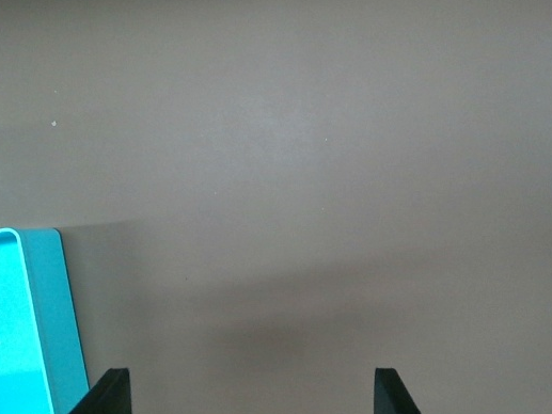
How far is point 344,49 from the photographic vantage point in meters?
0.55

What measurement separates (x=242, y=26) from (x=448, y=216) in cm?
37.6

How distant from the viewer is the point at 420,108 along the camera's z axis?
0.55m

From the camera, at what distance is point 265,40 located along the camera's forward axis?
551 millimetres

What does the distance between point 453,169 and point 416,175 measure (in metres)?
0.05

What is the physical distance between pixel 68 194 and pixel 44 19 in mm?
233

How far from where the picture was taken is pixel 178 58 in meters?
0.55

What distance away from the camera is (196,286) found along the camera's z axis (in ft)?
1.87

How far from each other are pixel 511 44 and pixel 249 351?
0.55 meters

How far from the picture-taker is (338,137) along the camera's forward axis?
557 mm

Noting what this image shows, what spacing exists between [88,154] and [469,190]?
519 mm

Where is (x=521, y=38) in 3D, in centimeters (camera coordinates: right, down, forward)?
(32.5, -22.2, 54.6)

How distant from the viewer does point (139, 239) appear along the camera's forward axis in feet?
1.86

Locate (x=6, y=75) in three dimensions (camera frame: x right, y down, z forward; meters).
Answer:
(-0.360, -0.177, 0.558)

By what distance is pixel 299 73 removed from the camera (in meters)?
0.55

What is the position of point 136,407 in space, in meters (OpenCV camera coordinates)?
(-0.200, 0.287, 0.582)

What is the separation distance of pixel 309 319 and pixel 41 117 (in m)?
0.46

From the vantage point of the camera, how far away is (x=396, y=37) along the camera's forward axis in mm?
548
